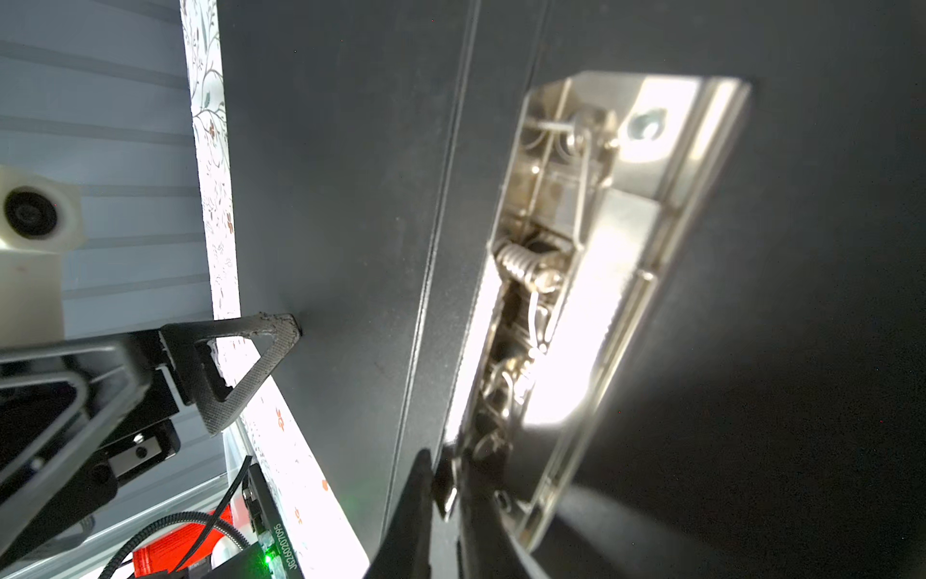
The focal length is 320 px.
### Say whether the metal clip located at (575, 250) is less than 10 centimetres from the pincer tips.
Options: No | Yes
Yes

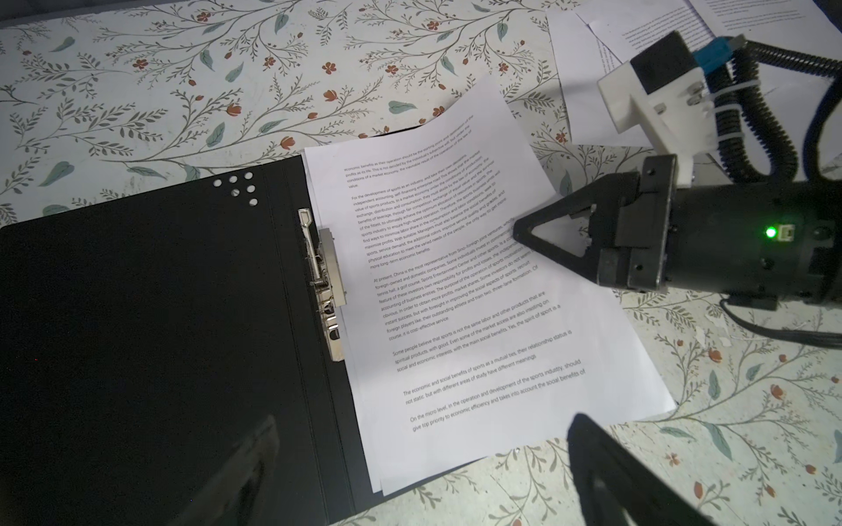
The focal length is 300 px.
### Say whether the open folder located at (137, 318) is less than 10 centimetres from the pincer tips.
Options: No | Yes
No

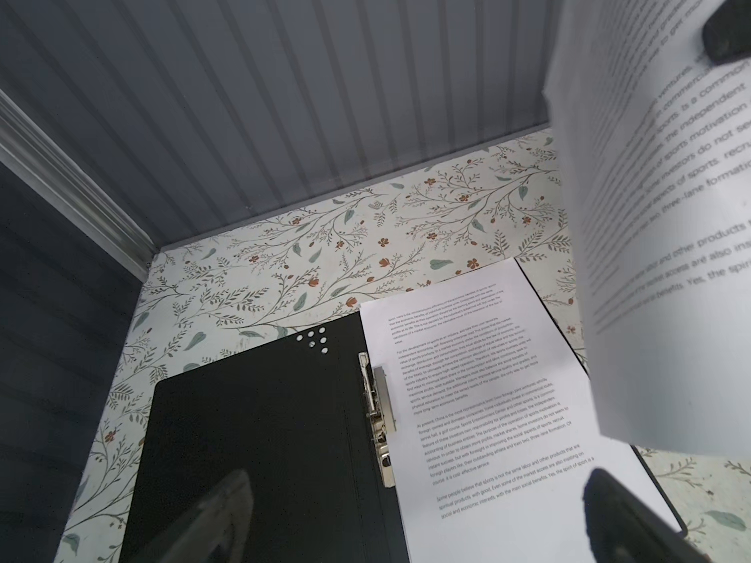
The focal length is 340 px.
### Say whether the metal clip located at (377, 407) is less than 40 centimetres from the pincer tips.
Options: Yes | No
Yes

